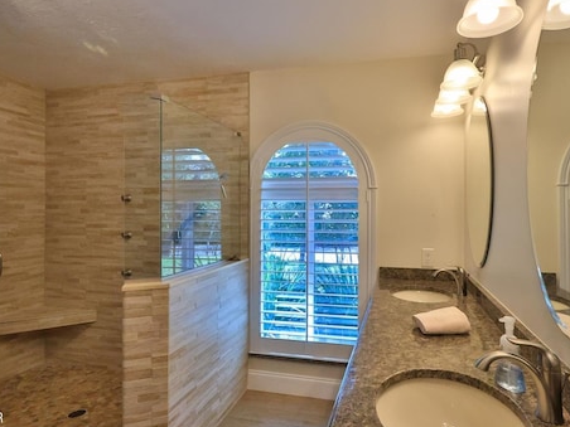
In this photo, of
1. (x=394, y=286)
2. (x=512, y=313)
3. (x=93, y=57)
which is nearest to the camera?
(x=512, y=313)

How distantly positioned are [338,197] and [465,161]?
3.14ft

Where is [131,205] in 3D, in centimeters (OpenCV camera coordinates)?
(-132, -7, 288)

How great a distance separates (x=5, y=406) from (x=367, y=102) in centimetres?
345

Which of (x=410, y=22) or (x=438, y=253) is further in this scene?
(x=438, y=253)

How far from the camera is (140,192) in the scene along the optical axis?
2.86 metres

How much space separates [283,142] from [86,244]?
206cm

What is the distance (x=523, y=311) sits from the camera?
3.42ft

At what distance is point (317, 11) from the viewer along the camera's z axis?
1.78 m

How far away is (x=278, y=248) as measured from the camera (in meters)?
2.50

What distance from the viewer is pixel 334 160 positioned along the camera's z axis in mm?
2376

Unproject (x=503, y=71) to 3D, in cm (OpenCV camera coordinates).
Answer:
(102, -66, 131)

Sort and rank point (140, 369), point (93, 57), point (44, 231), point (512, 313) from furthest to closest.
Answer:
point (44, 231), point (93, 57), point (140, 369), point (512, 313)

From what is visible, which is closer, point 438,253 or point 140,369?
point 140,369

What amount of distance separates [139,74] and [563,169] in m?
3.06

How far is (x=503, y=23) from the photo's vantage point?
3.26 feet

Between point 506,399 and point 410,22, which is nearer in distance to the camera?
point 506,399

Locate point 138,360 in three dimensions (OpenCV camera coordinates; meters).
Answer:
(-0.77, 0.79, 1.75)

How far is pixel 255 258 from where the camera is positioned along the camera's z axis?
8.43 feet

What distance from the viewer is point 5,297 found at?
287cm

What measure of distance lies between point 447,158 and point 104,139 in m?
2.99

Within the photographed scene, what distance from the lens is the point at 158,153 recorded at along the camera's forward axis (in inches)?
98.7

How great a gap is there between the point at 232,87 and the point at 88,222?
1.81 meters
